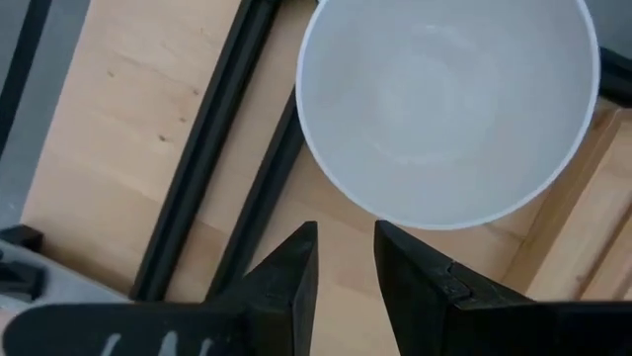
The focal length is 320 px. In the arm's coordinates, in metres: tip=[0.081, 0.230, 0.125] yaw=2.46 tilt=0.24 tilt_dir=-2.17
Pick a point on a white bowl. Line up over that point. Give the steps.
White bowl: pixel (445, 109)
Going straight down, the gripper lands at: (336, 188)
Error right in the image ≈ 0.076 m
Error up in the image ≈ 0.057 m
Image right, in the arm's axes = (cos(yaw), sin(yaw)) = (cos(2.46), sin(2.46)) = (-0.777, 0.630)
Image up, in the arm's axes = (-sin(yaw), cos(yaw)) = (-0.630, -0.777)
Move = error right × image right + error up × image up = 0.076 × (-0.777, 0.630) + 0.057 × (-0.630, -0.777) = (-0.095, 0.004) m
Goal = tip + move = (0.081, 0.230) + (-0.095, 0.004) = (-0.014, 0.234) m
Length of the move = √((-0.095)² + 0.004²) = 0.095 m
Already lined up (within 0.02 m)? 0.095 ≥ 0.02, so no
